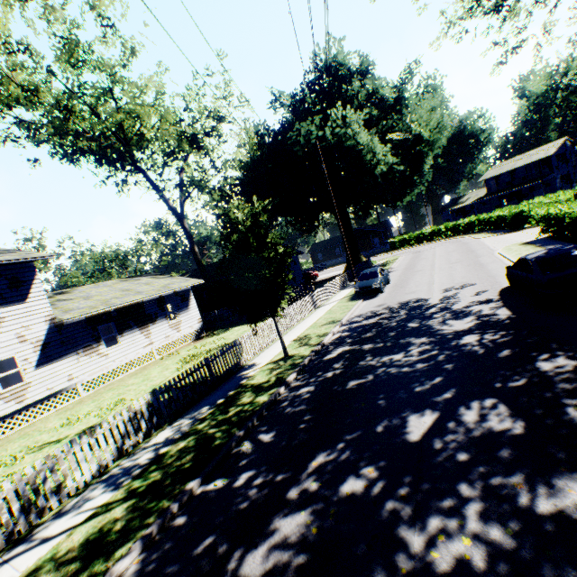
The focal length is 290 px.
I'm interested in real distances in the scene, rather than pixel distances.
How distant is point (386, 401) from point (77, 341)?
17.6 meters

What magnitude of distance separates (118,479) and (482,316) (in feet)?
41.0

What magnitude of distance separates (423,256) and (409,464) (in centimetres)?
3223

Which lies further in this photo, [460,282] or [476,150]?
[476,150]

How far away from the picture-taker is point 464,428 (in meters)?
5.52

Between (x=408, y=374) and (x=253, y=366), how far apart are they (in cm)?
673

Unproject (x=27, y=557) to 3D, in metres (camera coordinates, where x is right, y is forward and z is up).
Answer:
(-4.99, 5.52, -5.15)

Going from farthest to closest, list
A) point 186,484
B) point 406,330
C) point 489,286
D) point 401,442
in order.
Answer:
1. point 489,286
2. point 406,330
3. point 186,484
4. point 401,442

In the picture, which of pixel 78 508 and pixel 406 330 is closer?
pixel 78 508

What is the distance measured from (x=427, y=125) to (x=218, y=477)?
36.8 meters

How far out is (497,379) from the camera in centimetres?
672

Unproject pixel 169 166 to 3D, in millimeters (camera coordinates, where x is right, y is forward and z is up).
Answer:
(-14182, 34250, 14503)

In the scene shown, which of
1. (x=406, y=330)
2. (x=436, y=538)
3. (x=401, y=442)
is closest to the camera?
(x=436, y=538)

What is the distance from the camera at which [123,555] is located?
489 cm

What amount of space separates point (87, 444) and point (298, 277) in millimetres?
31230

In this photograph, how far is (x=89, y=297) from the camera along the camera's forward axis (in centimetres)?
1956

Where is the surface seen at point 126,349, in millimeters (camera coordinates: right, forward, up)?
(-10737, 19141, -4037)

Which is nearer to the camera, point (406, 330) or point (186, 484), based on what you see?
point (186, 484)

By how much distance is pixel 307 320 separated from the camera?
1831 centimetres

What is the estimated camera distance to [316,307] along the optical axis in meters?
21.6

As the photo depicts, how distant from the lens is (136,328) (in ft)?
65.7

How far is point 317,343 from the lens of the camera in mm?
13023

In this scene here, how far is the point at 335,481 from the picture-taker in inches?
205
